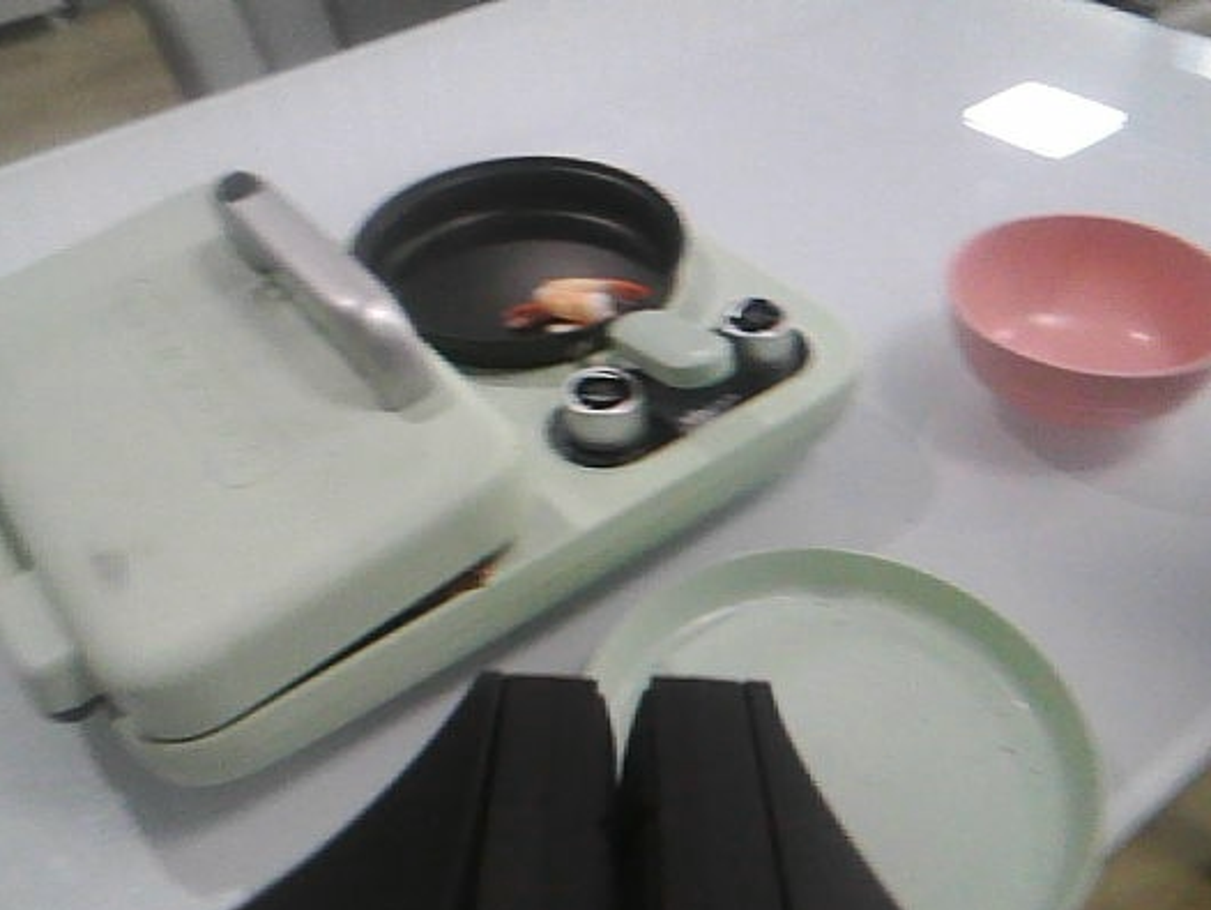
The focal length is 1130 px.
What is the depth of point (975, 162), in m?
0.750
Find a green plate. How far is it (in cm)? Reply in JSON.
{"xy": [938, 731], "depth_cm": 42.8}
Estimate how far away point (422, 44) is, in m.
0.933
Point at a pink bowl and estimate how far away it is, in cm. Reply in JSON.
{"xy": [1097, 321], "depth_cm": 57.9}
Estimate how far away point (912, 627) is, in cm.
46.1
